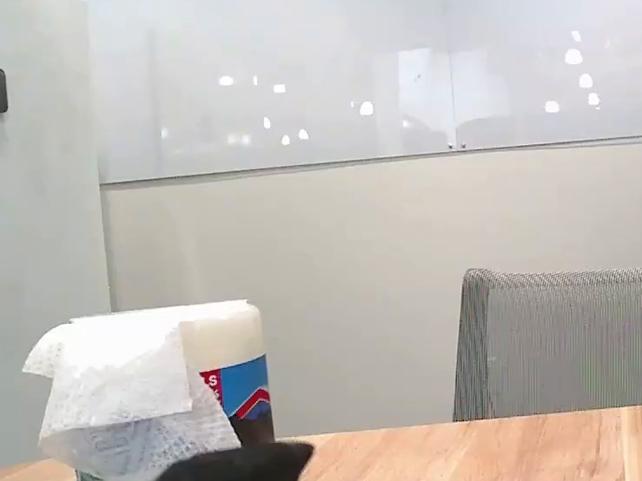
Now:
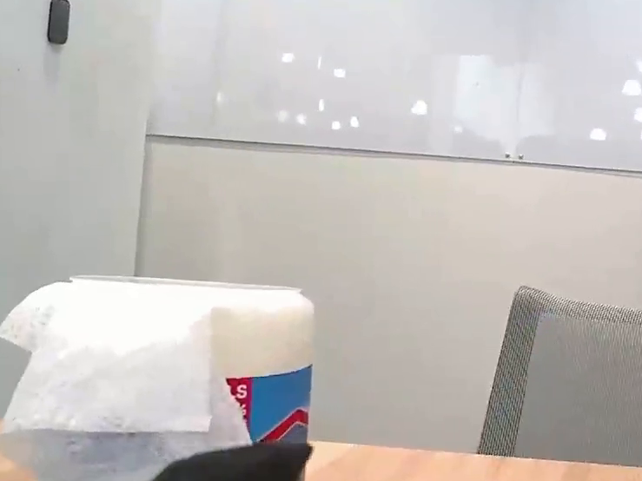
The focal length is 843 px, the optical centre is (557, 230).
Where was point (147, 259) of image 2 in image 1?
[121, 300]
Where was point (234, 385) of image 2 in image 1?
[207, 376]
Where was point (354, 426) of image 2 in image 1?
[336, 416]
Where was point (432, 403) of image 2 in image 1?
[412, 386]
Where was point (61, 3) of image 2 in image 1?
out of view
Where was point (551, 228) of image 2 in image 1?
[503, 209]
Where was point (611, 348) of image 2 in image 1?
[557, 310]
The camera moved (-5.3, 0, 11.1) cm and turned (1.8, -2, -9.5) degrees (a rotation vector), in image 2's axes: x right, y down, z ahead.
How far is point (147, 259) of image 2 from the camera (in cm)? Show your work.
Same point in image 1: (121, 300)
Lens distortion: too large to triangulate
Depth: about 284.1 cm
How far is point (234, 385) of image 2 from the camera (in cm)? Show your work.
Same point in image 1: (207, 376)
Lens distortion: too large to triangulate
Depth: about 31.3 cm
